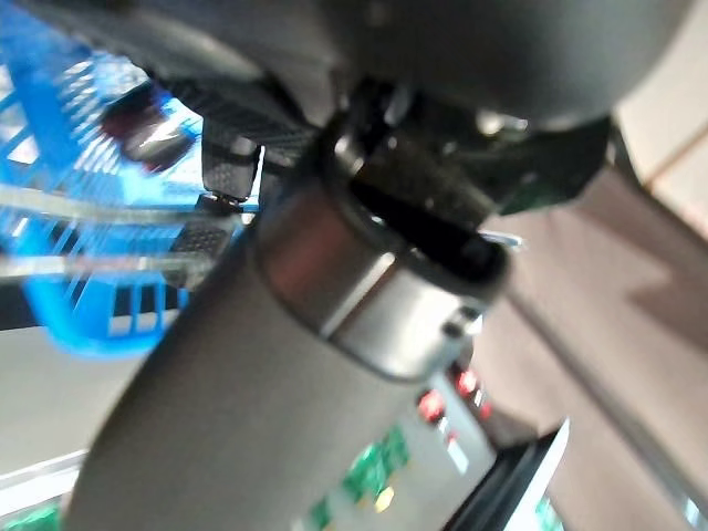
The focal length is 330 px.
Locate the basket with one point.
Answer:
(65, 282)

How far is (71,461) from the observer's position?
1.212ft

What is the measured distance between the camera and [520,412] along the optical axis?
1314 mm
